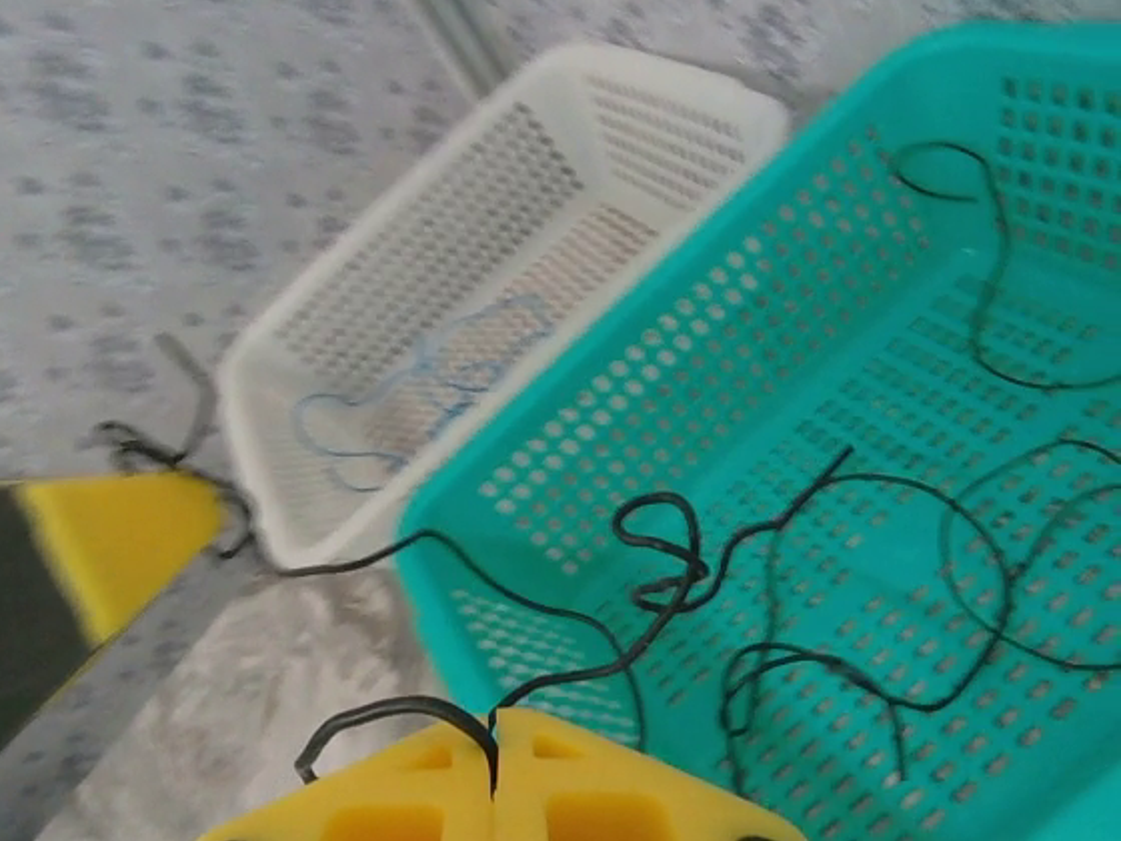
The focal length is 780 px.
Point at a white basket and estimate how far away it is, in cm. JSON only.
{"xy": [597, 157], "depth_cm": 57.9}
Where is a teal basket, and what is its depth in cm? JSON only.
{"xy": [797, 331], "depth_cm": 39.2}
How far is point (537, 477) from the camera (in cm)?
38.2
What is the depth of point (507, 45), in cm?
59.2
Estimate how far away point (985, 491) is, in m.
0.329
